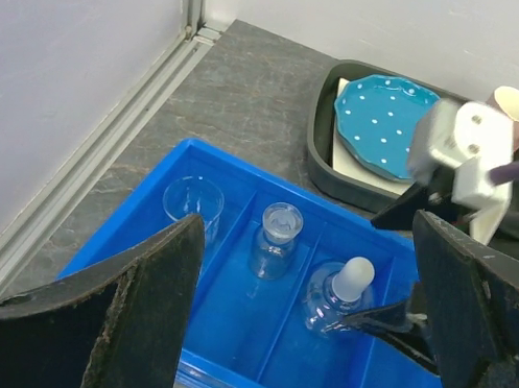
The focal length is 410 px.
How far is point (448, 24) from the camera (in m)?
0.668
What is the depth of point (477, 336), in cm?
9.2
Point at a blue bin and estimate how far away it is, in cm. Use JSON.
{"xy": [257, 361], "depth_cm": 38.7}
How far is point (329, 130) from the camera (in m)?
0.591
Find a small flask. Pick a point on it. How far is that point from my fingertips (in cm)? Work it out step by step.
Where the fingertips would meet: pixel (308, 223), depth ≈ 14.9 cm
Small flask: pixel (273, 249), depth ≈ 39.5 cm
Forward = object depth − fingertip depth = 39.5 − 14.9 = 24.6 cm
Right of the fingertips ≈ -3.7 cm
Down from the fingertips ≈ 5.6 cm
Distance = √(forward² + right² + down²) = √(24.6² + (-3.7)² + 5.6²) = 25.5 cm
